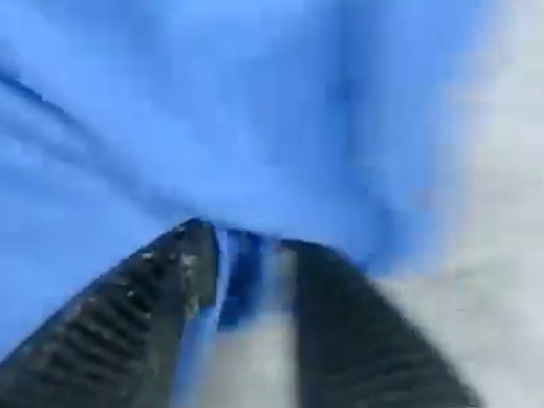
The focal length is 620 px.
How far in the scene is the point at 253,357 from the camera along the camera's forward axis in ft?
0.542

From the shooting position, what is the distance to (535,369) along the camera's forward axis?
18.9cm

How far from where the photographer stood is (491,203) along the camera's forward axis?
165mm

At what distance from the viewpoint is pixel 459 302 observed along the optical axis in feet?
0.571

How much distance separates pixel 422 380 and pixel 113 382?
0.145 feet

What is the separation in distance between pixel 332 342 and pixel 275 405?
7.9cm

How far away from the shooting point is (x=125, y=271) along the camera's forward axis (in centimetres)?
11.5

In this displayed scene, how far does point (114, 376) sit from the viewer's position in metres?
0.092

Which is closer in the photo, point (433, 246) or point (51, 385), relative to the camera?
point (51, 385)

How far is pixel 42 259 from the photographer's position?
0.138m

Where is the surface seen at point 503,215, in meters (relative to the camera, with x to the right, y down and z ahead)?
(0.062, 0.003, 0.167)

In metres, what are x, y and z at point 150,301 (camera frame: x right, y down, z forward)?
(-0.021, 0.017, 0.108)

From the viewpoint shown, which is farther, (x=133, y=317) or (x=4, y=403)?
(x=133, y=317)

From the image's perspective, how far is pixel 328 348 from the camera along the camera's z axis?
0.324 ft

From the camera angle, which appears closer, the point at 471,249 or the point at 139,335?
the point at 139,335

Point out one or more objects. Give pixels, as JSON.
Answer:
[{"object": "blue shirt", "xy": [165, 44]}]

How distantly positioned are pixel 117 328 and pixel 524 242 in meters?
0.118

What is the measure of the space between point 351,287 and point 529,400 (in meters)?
0.108
